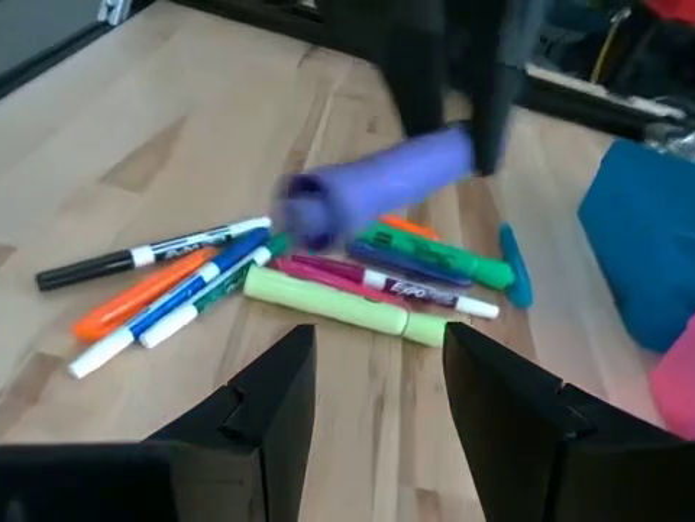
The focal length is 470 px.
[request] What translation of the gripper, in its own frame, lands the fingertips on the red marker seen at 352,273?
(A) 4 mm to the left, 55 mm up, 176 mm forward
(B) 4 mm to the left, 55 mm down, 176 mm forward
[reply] (B)
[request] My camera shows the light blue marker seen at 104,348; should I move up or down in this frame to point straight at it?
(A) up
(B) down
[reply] (B)
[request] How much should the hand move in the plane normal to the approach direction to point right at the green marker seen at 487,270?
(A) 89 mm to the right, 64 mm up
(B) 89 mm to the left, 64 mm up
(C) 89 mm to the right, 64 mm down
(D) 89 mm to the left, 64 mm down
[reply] (C)
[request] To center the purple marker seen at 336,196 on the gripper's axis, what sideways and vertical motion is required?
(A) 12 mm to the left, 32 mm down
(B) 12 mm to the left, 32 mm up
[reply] (B)
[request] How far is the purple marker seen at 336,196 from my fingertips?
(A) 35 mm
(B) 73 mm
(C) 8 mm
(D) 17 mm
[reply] (A)
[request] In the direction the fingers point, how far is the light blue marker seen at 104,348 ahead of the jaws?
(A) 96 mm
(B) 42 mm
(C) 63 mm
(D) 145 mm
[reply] (A)
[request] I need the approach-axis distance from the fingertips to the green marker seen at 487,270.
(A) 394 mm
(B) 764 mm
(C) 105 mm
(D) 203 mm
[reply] (D)
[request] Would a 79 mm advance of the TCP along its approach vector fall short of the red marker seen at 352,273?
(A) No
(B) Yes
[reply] (B)
